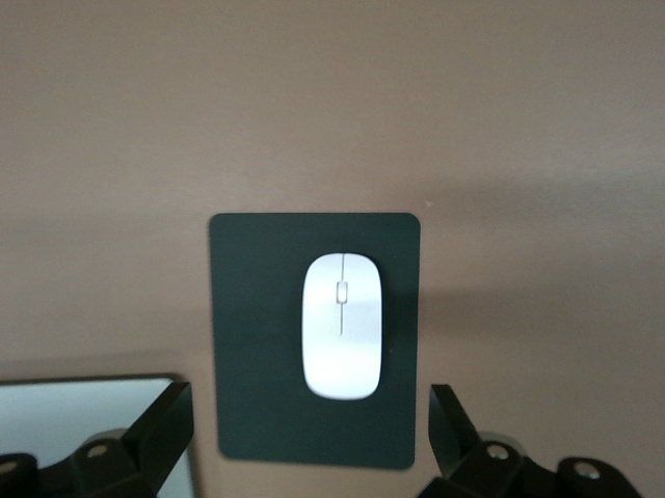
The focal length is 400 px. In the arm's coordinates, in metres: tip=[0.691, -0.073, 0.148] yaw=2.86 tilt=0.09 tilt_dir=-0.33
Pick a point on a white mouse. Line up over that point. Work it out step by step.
White mouse: pixel (343, 282)
Going straight down, the gripper lands at: (336, 326)
Error right in the picture ~ 0.005 m
Error up in the picture ~ 0.032 m
Picture right, in the arm's axes = (cos(yaw), sin(yaw)) = (cos(2.86), sin(2.86)) = (-0.961, 0.278)
Picture up, in the arm's axes = (-sin(yaw), cos(yaw)) = (-0.278, -0.961)
Move = error right * picture right + error up * picture up = 0.005 * (-0.961, 0.278) + 0.032 * (-0.278, -0.961) = (-0.014, -0.029) m
Target = tip + move = (0.691, -0.073) + (-0.014, -0.029) = (0.677, -0.102) m
Length of the move = sqrt((-0.014)**2 + (-0.029)**2) = 0.032 m
Lined up before the move (within 0.02 m)? 0.032 >= 0.02, so no
